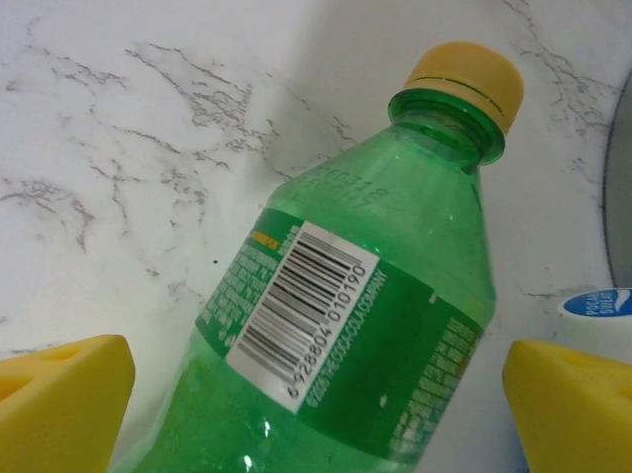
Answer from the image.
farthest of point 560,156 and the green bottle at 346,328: point 560,156
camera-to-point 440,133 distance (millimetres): 95
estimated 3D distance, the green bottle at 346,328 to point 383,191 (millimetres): 31
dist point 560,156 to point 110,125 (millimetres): 162
